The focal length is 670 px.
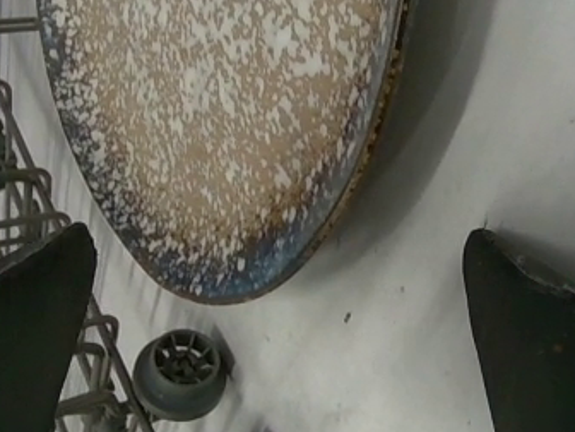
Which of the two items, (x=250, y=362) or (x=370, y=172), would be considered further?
(x=250, y=362)

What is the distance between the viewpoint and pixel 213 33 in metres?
0.22

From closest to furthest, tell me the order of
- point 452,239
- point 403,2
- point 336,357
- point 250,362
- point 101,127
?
point 403,2
point 452,239
point 336,357
point 250,362
point 101,127

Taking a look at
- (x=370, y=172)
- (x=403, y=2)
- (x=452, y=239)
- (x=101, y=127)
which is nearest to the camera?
(x=403, y=2)

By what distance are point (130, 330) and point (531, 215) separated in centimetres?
27.2

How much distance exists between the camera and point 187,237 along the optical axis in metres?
0.25

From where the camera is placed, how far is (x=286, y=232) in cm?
18.7

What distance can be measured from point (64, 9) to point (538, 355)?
0.29 metres

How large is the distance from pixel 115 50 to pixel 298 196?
0.15 m

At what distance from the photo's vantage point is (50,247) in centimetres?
12.8

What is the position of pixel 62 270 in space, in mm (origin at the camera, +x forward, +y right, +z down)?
(132, -44, 10)

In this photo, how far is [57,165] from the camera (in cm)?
42.9

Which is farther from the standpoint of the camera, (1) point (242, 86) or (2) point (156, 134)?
(2) point (156, 134)

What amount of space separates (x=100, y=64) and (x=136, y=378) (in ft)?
0.48

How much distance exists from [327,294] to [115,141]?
5.78 inches

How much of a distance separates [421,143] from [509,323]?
0.174 ft

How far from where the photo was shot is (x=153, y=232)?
272 millimetres

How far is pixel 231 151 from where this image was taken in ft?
0.72

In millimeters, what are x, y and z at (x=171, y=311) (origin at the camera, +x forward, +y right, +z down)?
(312, -53, 43)

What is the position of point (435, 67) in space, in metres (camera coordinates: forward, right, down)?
(0.150, 0.034, -0.034)

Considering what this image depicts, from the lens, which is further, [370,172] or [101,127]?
[101,127]

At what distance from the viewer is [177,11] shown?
0.778 feet

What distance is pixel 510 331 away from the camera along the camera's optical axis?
0.393ft
